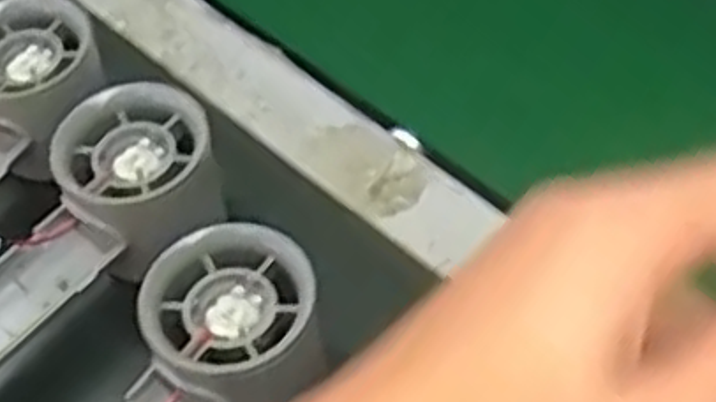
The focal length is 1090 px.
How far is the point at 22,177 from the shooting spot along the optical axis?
1.416 ft

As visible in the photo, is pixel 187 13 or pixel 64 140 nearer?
pixel 64 140

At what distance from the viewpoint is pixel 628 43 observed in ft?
3.04

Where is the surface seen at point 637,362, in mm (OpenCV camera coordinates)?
(56, 32, 219)

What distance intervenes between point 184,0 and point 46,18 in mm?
86

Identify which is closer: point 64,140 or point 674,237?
point 674,237

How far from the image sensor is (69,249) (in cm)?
40.3

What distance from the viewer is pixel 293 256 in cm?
35.8

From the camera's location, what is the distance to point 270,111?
0.48 metres

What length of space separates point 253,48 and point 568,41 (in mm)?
474

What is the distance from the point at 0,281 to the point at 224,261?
0.288 feet

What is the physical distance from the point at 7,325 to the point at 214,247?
0.09 m

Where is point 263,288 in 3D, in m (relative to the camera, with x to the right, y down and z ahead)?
(-0.032, 0.029, 0.367)

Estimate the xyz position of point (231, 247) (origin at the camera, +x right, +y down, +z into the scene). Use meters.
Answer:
(-0.043, 0.016, 0.370)

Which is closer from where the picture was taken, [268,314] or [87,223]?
[268,314]

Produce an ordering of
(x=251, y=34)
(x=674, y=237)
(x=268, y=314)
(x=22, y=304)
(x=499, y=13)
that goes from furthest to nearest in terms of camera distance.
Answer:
(x=499, y=13), (x=251, y=34), (x=22, y=304), (x=268, y=314), (x=674, y=237)

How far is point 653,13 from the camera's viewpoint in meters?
0.91

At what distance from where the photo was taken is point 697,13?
916mm

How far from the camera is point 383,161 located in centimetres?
45.5

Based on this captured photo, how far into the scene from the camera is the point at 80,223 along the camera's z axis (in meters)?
0.40

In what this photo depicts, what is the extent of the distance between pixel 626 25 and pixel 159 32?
52.2 centimetres

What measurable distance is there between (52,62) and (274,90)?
0.10m

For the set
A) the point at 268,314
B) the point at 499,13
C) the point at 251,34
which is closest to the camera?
the point at 268,314
